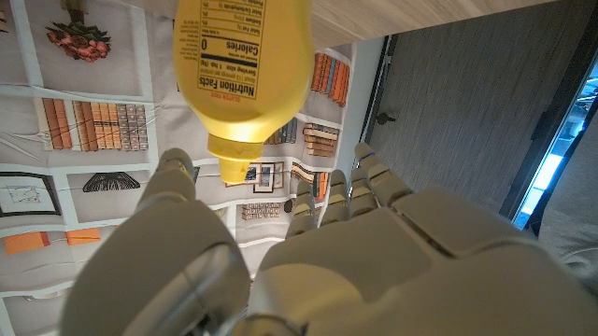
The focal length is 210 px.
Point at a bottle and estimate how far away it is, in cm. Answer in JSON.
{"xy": [245, 67], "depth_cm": 11.8}
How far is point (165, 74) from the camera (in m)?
0.512
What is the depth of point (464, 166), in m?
1.212
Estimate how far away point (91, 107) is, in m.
0.466
